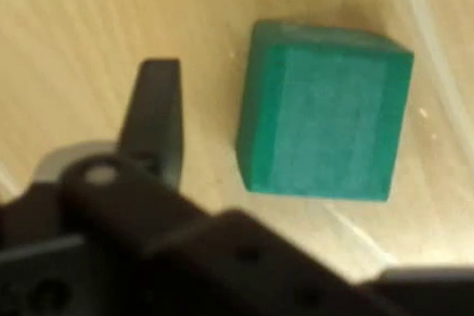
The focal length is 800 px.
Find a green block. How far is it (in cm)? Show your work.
Position in the image: (325, 89)
Edge pixels: (243, 102), (401, 124)
Span in the image = √((401 - 243)² + (124 - 102)²) = 160 px
Actual span ≈ 4.1 cm
Distance = focal length · actual span / span in the image = 800 · 4.1 / 160 = 20.5 cm
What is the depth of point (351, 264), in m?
0.239
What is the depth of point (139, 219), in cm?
10.1
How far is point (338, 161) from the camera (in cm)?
20.1
